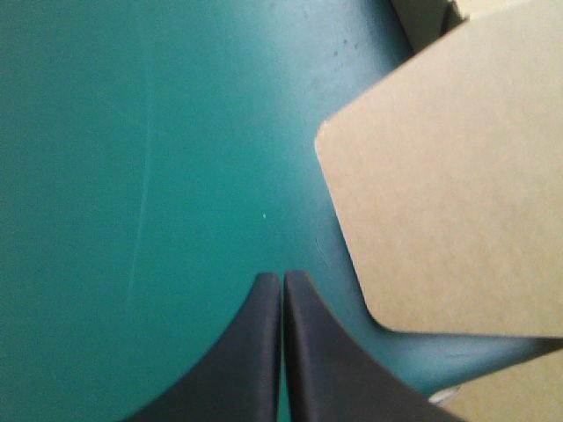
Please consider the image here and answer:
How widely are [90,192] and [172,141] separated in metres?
0.078

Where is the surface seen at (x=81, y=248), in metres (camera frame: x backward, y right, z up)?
(-0.340, -0.152, -0.046)

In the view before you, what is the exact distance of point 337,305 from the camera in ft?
0.931

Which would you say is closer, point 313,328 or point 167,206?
point 313,328

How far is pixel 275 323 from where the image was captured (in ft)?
0.297

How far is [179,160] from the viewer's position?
1.134ft

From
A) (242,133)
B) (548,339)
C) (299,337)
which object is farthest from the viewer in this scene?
(242,133)

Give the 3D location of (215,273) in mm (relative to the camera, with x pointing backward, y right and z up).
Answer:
(-308, -44, -60)

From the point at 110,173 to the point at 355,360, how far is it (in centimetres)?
32.1

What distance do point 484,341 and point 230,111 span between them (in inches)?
9.42

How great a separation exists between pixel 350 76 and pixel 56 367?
303mm

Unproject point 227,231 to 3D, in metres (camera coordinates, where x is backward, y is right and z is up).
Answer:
(-0.317, -0.037, -0.031)

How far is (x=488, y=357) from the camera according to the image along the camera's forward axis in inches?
10.09

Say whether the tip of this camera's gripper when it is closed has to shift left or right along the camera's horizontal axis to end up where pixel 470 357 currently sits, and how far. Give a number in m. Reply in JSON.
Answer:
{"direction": "right", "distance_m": 0.111}

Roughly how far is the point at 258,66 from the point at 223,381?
317mm

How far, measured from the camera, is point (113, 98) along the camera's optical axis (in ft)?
1.246

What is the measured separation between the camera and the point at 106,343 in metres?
0.310

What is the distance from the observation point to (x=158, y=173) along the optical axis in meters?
0.346

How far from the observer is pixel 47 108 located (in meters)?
0.393

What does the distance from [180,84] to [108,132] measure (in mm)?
73

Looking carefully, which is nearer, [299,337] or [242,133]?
[299,337]

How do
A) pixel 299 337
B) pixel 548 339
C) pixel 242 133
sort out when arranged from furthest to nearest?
pixel 242 133, pixel 548 339, pixel 299 337

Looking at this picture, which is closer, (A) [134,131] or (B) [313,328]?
(B) [313,328]

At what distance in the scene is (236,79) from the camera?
0.358m

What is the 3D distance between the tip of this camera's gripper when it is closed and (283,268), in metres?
0.181

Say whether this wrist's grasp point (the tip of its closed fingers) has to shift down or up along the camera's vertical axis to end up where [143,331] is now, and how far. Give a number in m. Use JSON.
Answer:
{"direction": "down", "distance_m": 0.068}

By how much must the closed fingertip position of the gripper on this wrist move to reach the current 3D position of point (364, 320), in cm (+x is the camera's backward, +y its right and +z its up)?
(-15.7, 5.3, -5.2)
